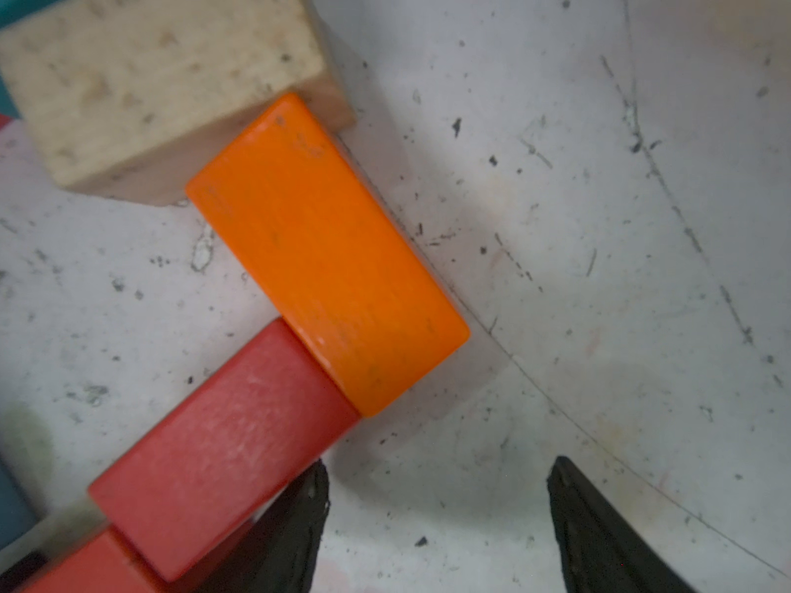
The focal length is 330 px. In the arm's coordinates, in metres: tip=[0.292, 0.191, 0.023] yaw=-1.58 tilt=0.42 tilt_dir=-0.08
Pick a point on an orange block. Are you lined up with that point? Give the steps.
Orange block: at (282, 196)
Going straight down, the gripper lands at: (435, 463)
Offset right in the picture ≈ -0.033 m
Offset up in the picture ≈ 0.070 m
Picture right, in the arm's axes = (cos(yaw), sin(yaw)) = (cos(-1.58), sin(-1.58)) = (-0.009, -1.000)
Picture up, in the arm's axes = (-sin(yaw), cos(yaw)) = (1.000, -0.009)
Move = offset right × picture right + offset up × picture up = -0.033 × (-0.009, -1.000) + 0.070 × (1.000, -0.009) = (0.070, 0.032) m
New position = tip + move = (0.292, 0.191) + (0.070, 0.032) = (0.362, 0.223) m
Distance to move = √(0.070² + 0.032²) = 0.077 m
Lined up (within 0.02 m)? 0.077 ≥ 0.02, so no
